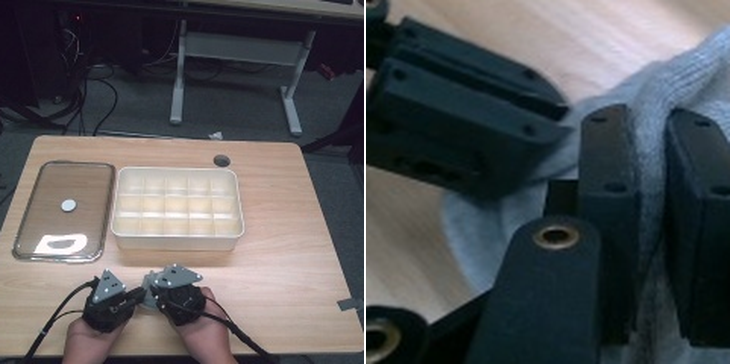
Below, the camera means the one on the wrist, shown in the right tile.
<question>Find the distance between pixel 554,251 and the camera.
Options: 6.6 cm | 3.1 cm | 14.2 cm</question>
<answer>6.6 cm</answer>
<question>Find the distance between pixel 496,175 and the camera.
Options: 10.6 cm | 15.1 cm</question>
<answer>10.6 cm</answer>
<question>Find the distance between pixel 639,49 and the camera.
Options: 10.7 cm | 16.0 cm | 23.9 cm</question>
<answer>16.0 cm</answer>
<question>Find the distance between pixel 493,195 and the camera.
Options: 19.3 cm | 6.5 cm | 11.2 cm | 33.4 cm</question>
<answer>11.2 cm</answer>
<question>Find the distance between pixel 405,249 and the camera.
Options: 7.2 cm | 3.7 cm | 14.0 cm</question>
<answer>14.0 cm</answer>
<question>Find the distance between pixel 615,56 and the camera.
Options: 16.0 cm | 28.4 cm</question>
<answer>16.0 cm</answer>
